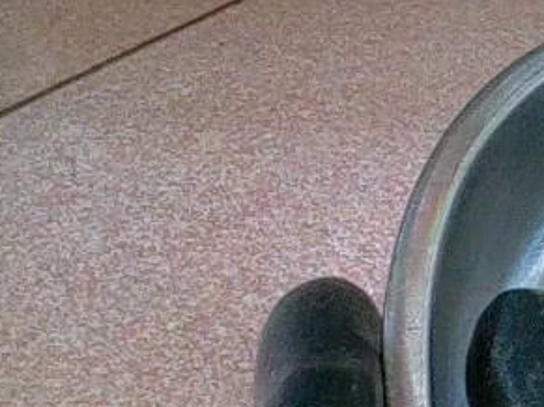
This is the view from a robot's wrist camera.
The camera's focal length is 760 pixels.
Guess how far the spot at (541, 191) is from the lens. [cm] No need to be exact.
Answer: about 13 centimetres
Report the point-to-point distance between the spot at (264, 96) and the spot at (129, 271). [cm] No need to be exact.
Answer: about 5 centimetres
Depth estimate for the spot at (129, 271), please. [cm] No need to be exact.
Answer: about 14 centimetres
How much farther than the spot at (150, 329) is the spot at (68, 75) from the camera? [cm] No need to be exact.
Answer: about 4 centimetres
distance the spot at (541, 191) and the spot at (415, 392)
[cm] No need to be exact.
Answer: about 6 centimetres
